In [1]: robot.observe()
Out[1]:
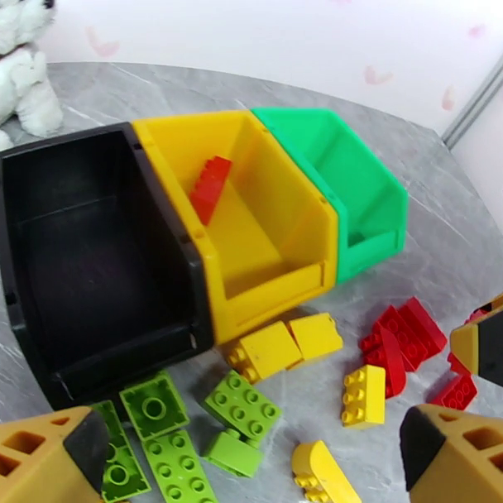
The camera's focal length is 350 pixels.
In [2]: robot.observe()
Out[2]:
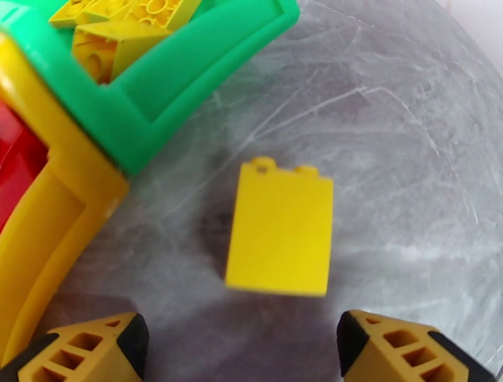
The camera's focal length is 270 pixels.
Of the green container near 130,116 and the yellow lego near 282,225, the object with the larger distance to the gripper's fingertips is the green container.
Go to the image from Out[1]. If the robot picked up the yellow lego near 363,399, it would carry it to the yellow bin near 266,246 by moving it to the left in the frame.
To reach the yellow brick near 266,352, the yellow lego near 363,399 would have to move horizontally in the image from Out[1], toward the left.
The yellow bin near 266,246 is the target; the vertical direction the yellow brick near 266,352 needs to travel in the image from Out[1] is up.
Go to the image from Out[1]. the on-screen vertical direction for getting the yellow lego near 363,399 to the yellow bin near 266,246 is up
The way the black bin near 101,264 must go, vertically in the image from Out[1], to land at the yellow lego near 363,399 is down.
